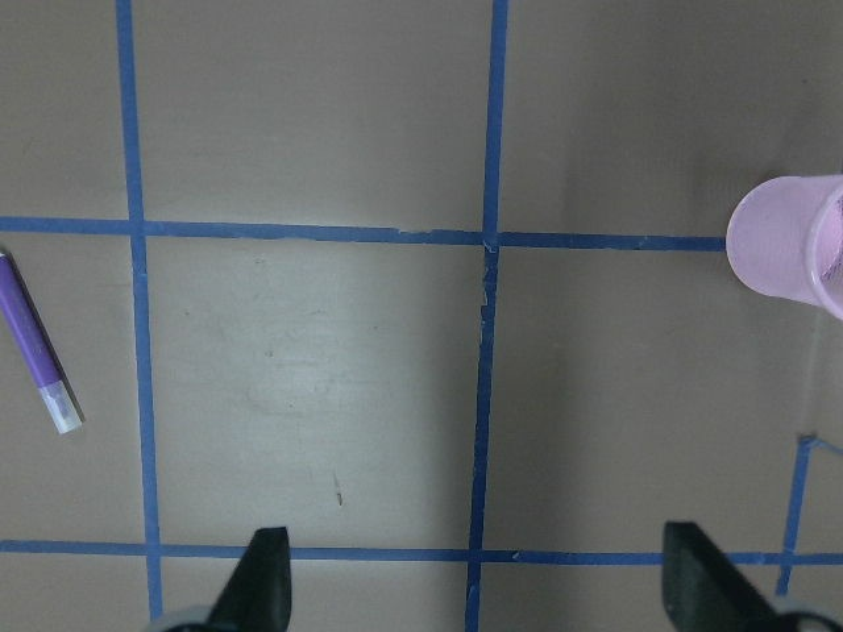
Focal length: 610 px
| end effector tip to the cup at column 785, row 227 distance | 30 centimetres. |
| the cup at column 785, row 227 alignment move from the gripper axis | 19 centimetres right; 9 centimetres up. |
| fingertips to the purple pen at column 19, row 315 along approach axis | 26 centimetres. |
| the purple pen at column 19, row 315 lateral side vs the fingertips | Left. |
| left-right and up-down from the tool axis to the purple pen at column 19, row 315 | 29 centimetres left; 3 centimetres up. |
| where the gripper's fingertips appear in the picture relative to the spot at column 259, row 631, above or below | Above. |
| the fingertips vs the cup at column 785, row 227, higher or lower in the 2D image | Lower. |
